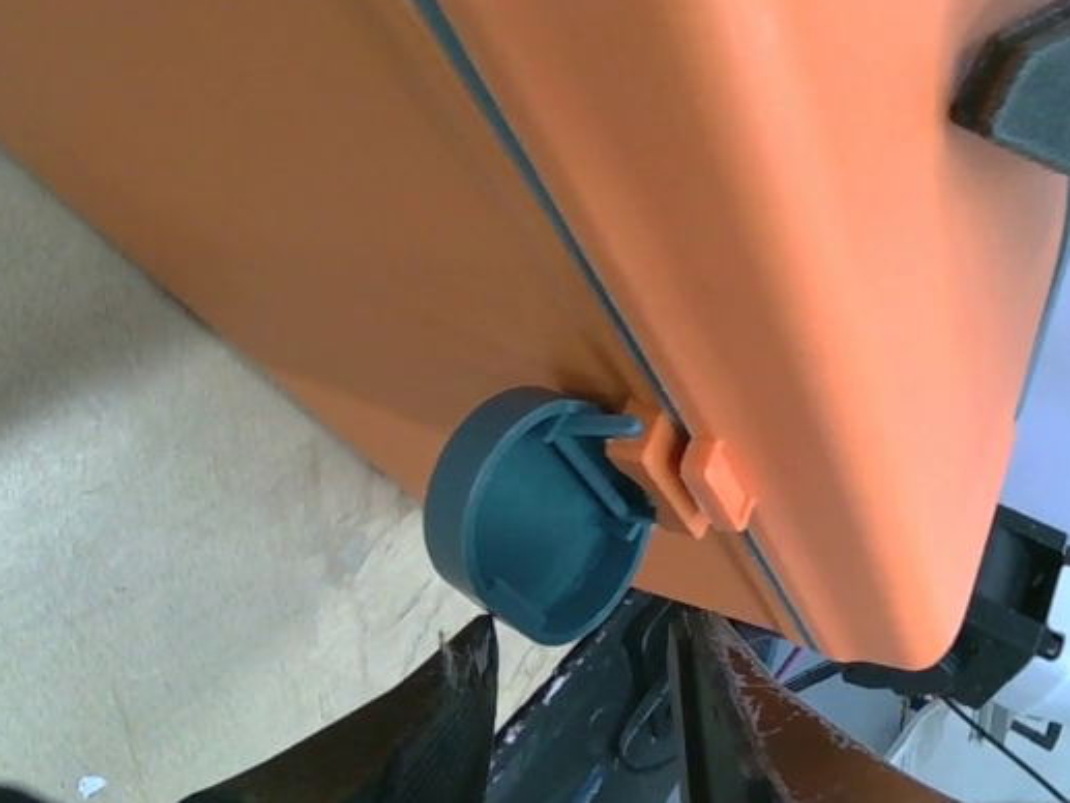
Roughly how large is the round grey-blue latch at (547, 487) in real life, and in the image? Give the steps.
Physical span ≈ 3.4 cm
Edges: (503, 619), (576, 401)
Span in the image = √((576 − 503)² + (619 − 401)²) = 230 px
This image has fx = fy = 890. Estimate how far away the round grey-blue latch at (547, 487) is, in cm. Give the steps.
Distance from the camera = focal length × physical span / span in the image = 890 × 3.4 / 230 = 13.2 cm
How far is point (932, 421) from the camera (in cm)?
14.7
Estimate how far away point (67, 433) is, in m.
0.18
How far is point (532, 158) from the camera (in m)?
0.09
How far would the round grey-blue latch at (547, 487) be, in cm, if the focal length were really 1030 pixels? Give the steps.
Distance from the camera = focal length × physical span / span in the image = 1030 × 3.4 / 230 = 15.2 cm
